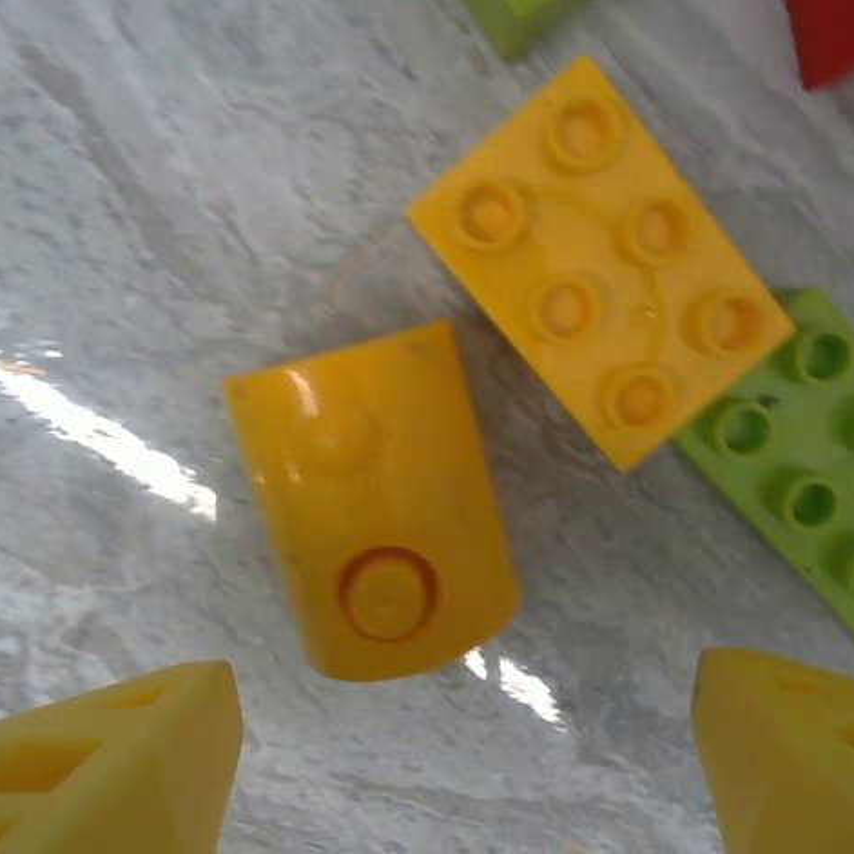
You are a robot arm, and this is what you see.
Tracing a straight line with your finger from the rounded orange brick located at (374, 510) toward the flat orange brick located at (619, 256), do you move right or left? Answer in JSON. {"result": "right"}
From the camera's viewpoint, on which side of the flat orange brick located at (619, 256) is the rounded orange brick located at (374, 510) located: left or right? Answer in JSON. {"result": "left"}
